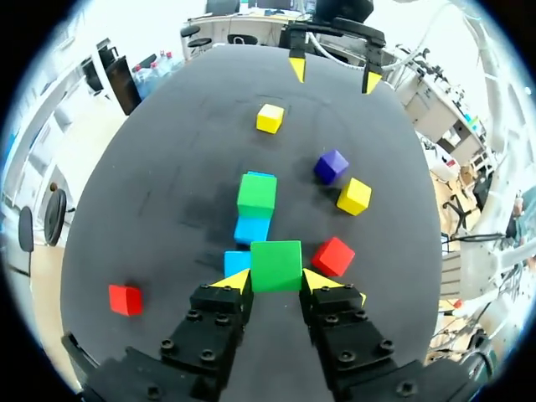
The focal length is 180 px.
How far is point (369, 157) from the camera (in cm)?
26.5
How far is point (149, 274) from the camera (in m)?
0.157
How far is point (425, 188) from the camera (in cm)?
26.2
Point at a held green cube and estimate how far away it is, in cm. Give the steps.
Pixel: (277, 265)
Endpoints: (250, 267), (301, 265)
Apparent span = sqrt((301 - 250)^2 + (267 - 265)^2) = 51 px
True span: about 3.0 cm
Depth = focal length * true span / apparent span = 180 * 3.0 / 51 = 10.6 cm
